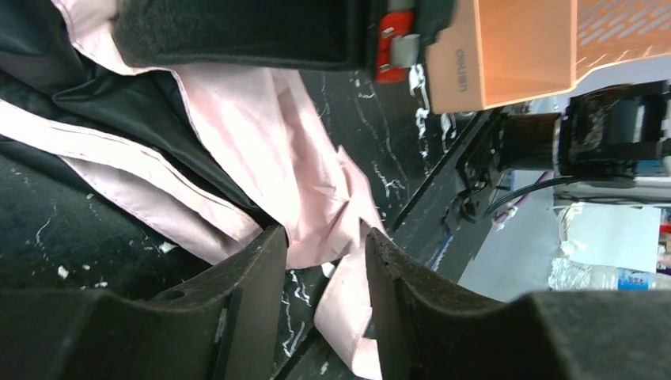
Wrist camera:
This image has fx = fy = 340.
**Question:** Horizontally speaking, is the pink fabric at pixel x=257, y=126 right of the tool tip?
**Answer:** No

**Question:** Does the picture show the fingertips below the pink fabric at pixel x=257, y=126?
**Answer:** Yes

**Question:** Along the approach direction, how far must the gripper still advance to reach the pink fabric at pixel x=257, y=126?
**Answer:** 1.0 in

